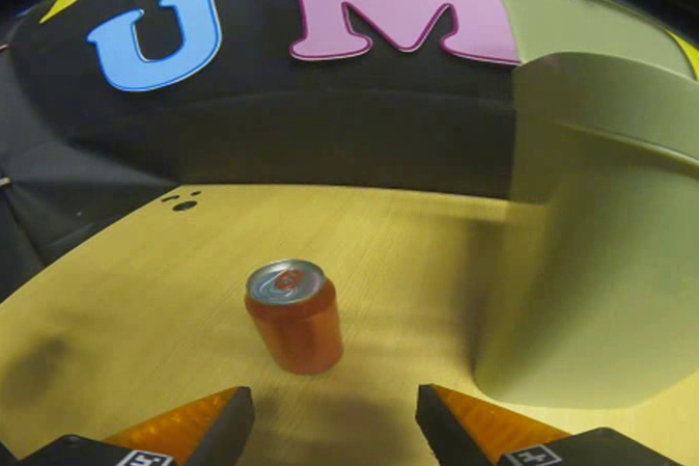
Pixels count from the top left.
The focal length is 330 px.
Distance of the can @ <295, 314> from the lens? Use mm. Estimated at 218 mm.
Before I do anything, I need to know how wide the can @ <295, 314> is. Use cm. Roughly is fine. 6 cm, roughly.
